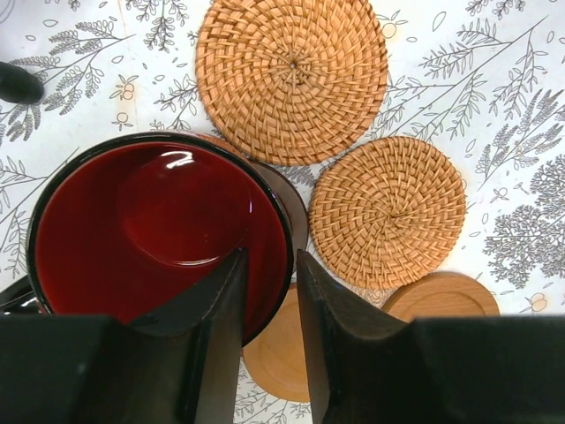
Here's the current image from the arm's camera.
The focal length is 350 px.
Which one is more distant from the lens: the spot at pixel <235, 373> or the spot at pixel <420, 59>? spot at pixel <420, 59>
Which one is more distant from the lens: the spot at pixel <419, 238> or the spot at pixel <80, 96>? spot at pixel <419, 238>
What distance is there between the spot at pixel <419, 238> and the spot at pixel <420, 59> in metres? Round it. Leave out the unit. 0.11
camera to the spot at pixel <18, 184> distance pls
[metres] Round it. Leave out the unit. 0.20
Estimate how far from the lens the spot at pixel <426, 117> is. [metres] Round it. Leave out the unit. 0.21
